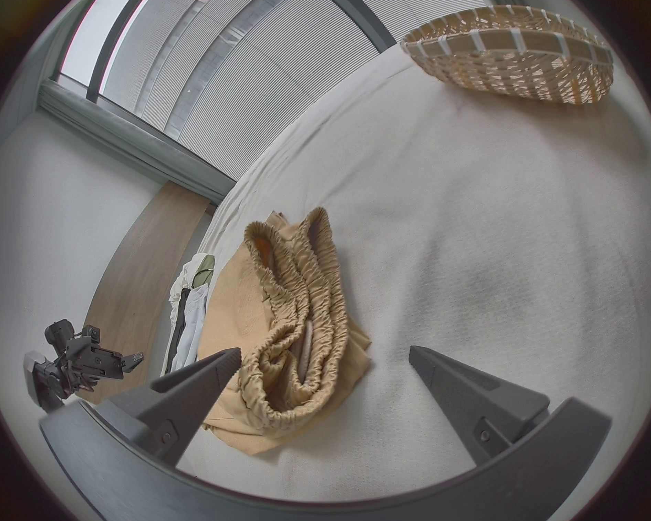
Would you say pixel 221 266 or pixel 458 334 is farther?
pixel 221 266

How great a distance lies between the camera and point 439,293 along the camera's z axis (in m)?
0.086

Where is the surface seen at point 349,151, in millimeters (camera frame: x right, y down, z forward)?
(33, -153, 226)

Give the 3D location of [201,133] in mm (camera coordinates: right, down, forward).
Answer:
(-868, -894, 923)

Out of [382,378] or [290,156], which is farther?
[290,156]

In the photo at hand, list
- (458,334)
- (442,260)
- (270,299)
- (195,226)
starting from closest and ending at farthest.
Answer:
(458,334)
(442,260)
(270,299)
(195,226)

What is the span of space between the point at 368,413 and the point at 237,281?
198 millimetres

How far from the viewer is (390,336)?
3.79 inches

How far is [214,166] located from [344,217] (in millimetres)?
1467

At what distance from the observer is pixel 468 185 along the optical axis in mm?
93

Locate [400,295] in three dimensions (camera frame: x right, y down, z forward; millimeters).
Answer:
(46, 21, 102)

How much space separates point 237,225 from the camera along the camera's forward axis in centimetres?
48.3

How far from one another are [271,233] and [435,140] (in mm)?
167

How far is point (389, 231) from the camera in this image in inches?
5.01

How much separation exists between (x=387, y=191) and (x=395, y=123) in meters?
0.122

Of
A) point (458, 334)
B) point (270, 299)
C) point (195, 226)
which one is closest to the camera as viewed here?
point (458, 334)

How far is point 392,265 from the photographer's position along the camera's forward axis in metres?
0.115

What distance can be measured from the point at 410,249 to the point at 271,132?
4.215ft

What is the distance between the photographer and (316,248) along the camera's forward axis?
0.445 ft

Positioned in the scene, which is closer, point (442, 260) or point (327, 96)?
point (442, 260)

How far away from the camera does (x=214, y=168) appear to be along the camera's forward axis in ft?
3.693

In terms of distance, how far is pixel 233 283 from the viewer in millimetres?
219

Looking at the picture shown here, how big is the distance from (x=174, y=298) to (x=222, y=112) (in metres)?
1.146
